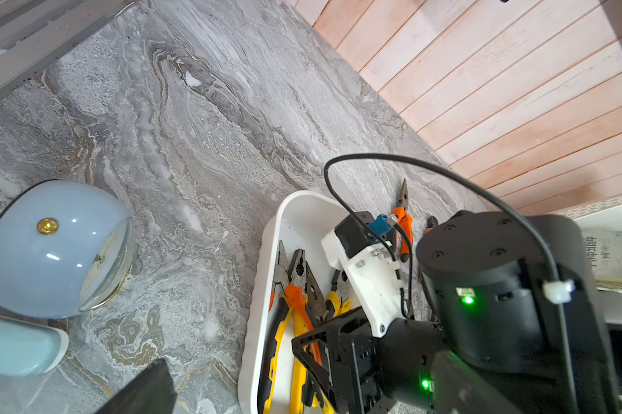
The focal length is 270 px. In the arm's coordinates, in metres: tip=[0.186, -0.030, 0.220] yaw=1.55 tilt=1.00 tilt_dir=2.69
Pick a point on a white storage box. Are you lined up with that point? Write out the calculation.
White storage box: pixel (311, 213)
Where the gripper would land if it went straight down: (184, 347)
Gap right in the picture ≈ 0.128 m
Gap up in the picture ≈ 0.147 m
Picture right, in the arm's axes = (cos(yaw), sin(yaw)) = (cos(1.55), sin(1.55)) = (0.021, 1.000)
Picture up, in the arm's axes = (-sin(yaw), cos(yaw)) = (-1.000, 0.021)
Move = gap right · picture right + gap up · picture up = 0.128 · (0.021, 1.000) + 0.147 · (-1.000, 0.021) = (-0.144, 0.131) m
Target = tip + move = (0.186, -0.030) + (-0.144, 0.131) = (0.042, 0.101) m
Length of the move = √((-0.144)² + 0.131²) = 0.195 m
Lined up (within 0.02 m)? 0.195 ≥ 0.02, so no
